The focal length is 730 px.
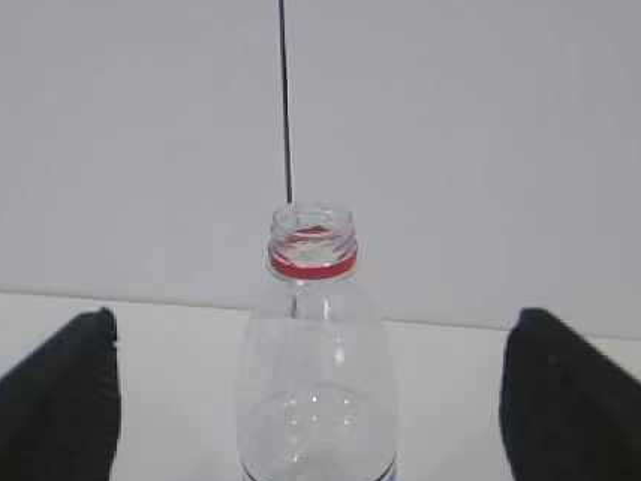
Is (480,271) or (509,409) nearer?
(509,409)

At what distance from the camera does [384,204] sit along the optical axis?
539mm

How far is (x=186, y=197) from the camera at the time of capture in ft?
1.85

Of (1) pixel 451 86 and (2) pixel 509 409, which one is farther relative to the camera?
(1) pixel 451 86

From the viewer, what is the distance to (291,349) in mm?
260

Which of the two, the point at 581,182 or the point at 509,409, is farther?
the point at 581,182

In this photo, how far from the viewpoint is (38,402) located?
0.09 meters

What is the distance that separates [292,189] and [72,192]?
178mm

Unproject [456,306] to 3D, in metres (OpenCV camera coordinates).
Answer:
(0.104, 0.050, 0.572)

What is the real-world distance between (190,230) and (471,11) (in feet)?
0.88

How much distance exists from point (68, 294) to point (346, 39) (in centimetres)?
32.9

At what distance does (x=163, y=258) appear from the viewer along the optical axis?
596 millimetres

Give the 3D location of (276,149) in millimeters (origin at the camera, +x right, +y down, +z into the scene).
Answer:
(-32, -67, 531)

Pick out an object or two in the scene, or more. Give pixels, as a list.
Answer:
- water bottle (318, 421)

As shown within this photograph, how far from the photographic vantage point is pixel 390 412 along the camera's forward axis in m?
0.28

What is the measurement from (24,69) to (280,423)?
1.261ft

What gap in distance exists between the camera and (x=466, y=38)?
0.47 metres

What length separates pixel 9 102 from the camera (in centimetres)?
54.8
